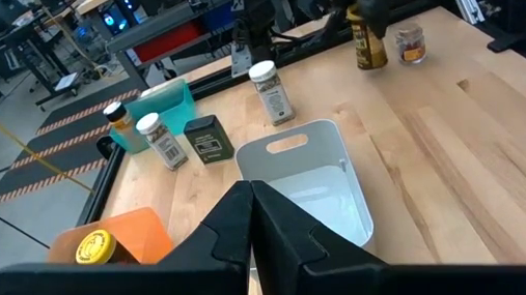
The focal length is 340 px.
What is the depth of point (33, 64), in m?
3.995
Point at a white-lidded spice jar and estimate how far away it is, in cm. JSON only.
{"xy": [264, 77], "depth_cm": 54.5}
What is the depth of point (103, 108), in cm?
343.0
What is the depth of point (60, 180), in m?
2.654
